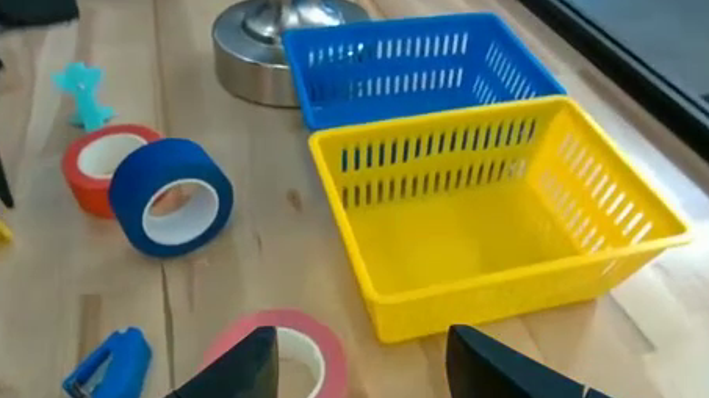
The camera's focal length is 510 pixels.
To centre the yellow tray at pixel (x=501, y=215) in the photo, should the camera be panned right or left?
Right
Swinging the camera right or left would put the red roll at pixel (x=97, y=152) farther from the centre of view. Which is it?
Right
